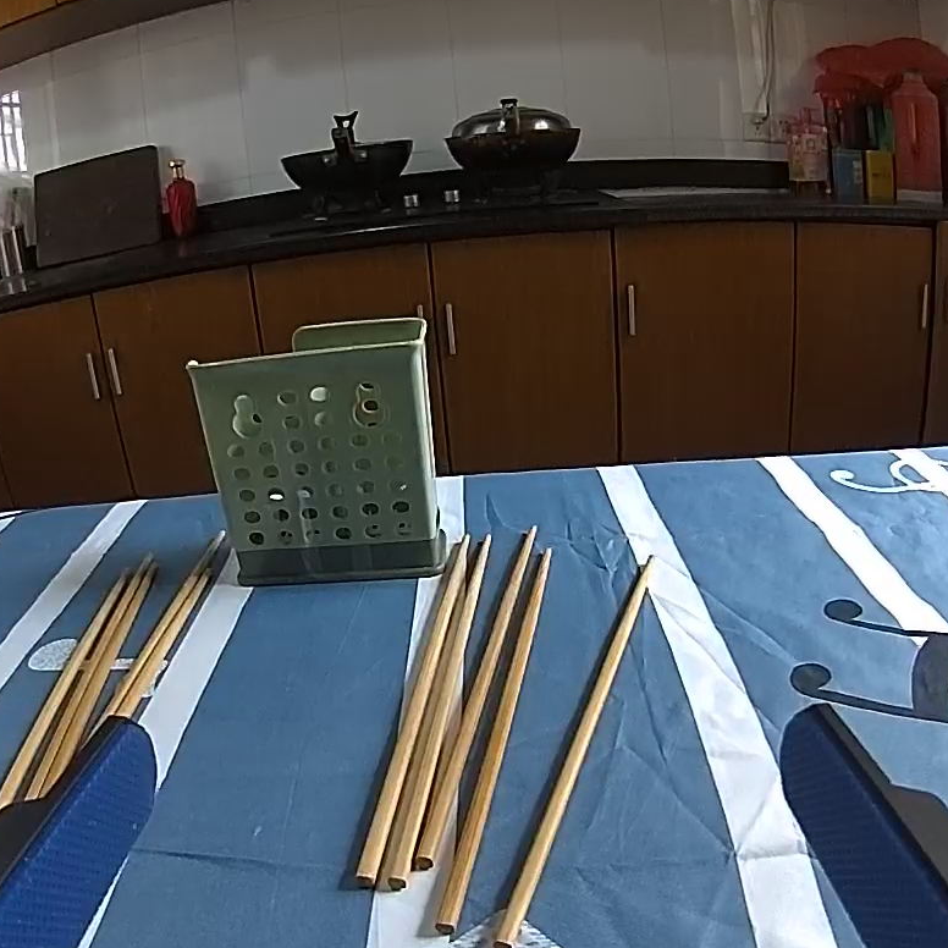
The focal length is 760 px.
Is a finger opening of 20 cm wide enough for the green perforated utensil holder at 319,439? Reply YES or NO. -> YES
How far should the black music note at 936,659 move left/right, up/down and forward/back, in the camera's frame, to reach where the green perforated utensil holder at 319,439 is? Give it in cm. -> 32 cm to the left; 12 cm up; 9 cm forward
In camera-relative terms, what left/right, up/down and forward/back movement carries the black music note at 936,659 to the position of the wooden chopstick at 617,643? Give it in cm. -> 17 cm to the left; 1 cm up; 4 cm forward
